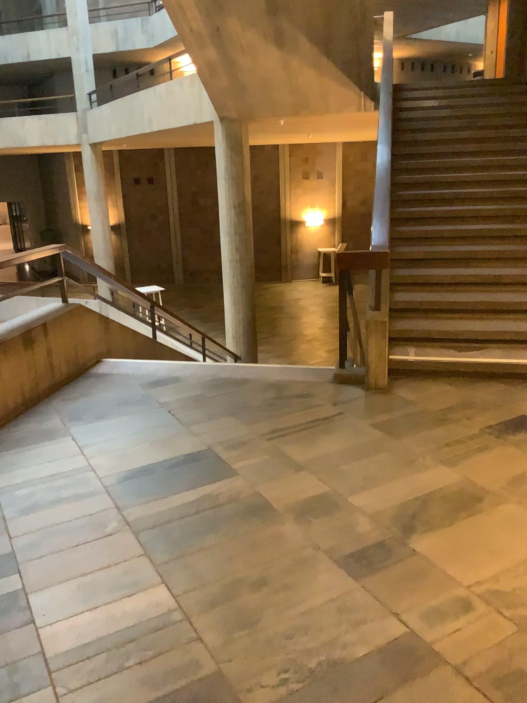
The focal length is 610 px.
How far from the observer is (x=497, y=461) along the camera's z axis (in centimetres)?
305

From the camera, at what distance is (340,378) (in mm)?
4361

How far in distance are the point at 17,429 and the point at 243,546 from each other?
1807mm

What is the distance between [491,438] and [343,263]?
4.54 ft

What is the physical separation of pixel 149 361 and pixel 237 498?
224 centimetres

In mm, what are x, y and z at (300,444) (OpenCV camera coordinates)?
(202, 505, 3332)

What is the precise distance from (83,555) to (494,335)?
10.9ft

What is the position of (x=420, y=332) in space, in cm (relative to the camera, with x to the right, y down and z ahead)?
(120, -15, 465)

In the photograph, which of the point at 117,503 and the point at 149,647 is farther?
the point at 117,503

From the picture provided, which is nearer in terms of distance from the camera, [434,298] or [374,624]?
[374,624]

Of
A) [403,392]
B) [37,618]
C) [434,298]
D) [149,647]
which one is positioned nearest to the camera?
[149,647]

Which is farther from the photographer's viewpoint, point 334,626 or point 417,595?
point 417,595

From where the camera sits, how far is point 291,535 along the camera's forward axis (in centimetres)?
251

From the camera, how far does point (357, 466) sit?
10.0ft

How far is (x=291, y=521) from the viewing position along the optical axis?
2.61m

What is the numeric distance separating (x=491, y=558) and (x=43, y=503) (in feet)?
6.32

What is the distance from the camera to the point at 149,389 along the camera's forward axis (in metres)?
4.20

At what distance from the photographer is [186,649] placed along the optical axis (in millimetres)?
1940

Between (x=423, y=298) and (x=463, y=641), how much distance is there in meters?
3.37

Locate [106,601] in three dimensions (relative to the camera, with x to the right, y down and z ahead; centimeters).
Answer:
(-55, 88, 216)

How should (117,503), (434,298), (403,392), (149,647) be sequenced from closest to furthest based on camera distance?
(149,647) < (117,503) < (403,392) < (434,298)

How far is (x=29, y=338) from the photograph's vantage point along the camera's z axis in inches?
156

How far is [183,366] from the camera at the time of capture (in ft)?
15.3
